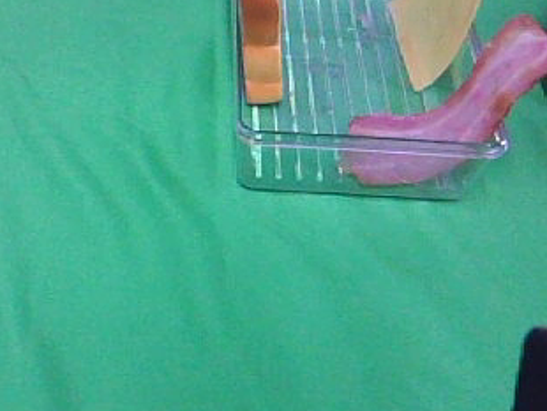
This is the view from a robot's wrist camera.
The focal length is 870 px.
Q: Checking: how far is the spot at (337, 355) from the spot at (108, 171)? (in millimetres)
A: 153 mm
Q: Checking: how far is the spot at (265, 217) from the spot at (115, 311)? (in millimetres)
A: 95 mm
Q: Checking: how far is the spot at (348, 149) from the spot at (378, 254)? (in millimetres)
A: 56 mm
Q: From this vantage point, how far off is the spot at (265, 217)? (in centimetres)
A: 45.6 cm
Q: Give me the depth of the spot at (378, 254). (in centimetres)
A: 45.3 cm
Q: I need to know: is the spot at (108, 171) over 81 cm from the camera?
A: no
